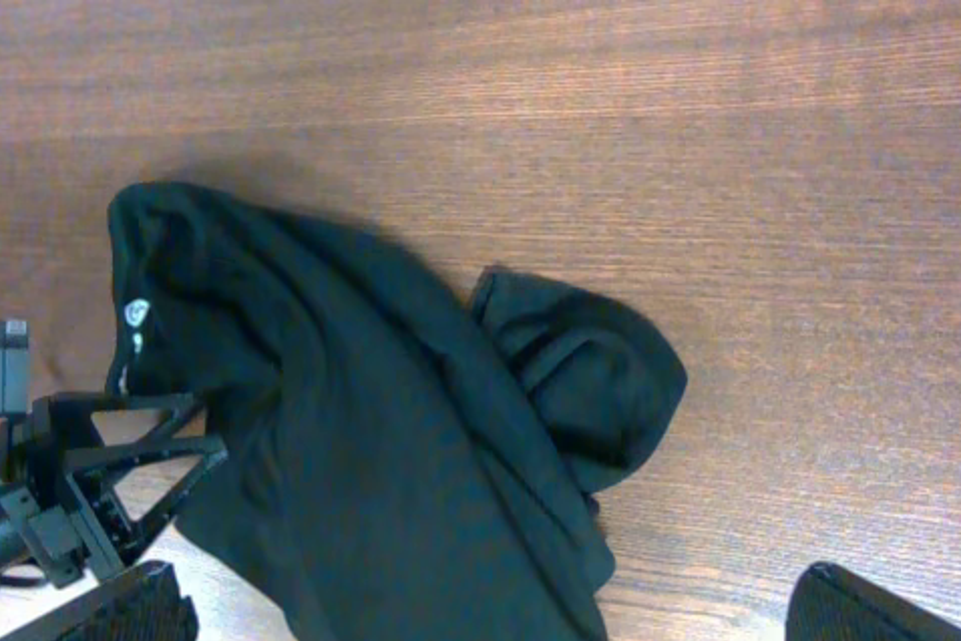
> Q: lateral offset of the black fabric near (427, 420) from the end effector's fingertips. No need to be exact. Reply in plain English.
Measured sideways from the fingers, the position of the black fabric near (427, 420) is 3 centimeters left.
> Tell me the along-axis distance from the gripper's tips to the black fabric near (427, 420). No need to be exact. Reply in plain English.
Ignoring sideways offset, the black fabric near (427, 420) is ahead of the fingertips along the gripper's axis by 24 centimeters.
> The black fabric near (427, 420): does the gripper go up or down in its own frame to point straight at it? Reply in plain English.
To aim directly at the black fabric near (427, 420), the end effector must shift, in its own frame, down.
